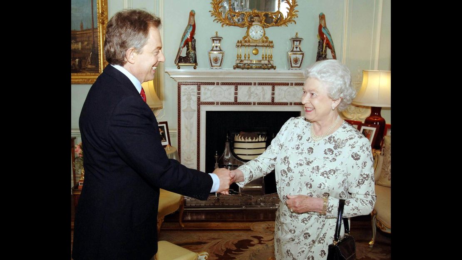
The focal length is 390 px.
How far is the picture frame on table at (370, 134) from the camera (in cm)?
447.3
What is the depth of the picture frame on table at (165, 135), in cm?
490.2
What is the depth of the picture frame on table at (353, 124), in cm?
474.6
